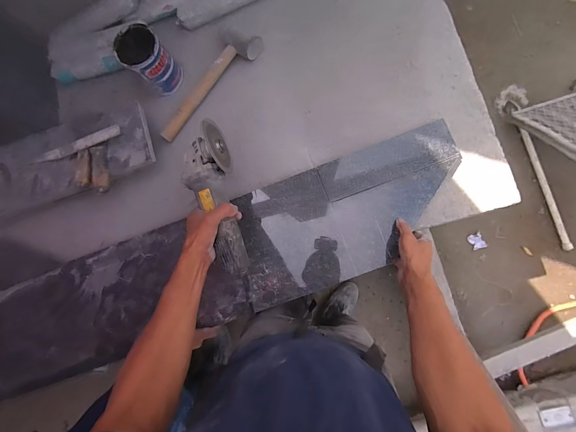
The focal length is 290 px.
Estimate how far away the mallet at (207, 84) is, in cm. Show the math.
Endpoints: (161, 134), (259, 36)
Physical span: about 33.4 cm
Apparent span = sqrt((259 - 161)^2 + (134 - 36)^2) = 139 px
Distance = focal length * physical span / apparent span = 290 * 33.4 / 139 = 69.7 cm
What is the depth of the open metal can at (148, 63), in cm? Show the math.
Endpoints: (121, 30), (175, 91)
Physical span: about 19.1 cm
Apparent span = sqrt((175 - 121)^2 + (91 - 30)^2) = 81 px
Distance = focal length * physical span / apparent span = 290 * 19.1 / 81 = 68.4 cm
